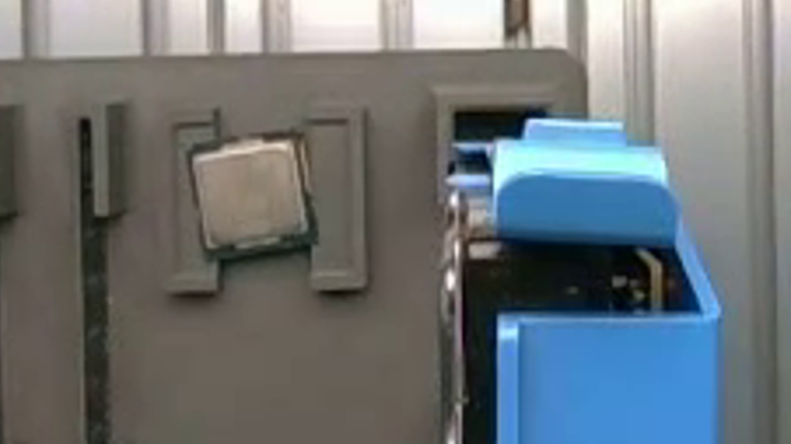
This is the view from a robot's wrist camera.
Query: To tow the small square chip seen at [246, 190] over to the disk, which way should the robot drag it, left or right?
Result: right
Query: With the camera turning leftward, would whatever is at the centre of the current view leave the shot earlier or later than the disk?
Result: later
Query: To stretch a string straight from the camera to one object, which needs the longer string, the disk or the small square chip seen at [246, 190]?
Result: the small square chip
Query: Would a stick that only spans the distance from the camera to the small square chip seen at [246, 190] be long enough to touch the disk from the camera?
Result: yes
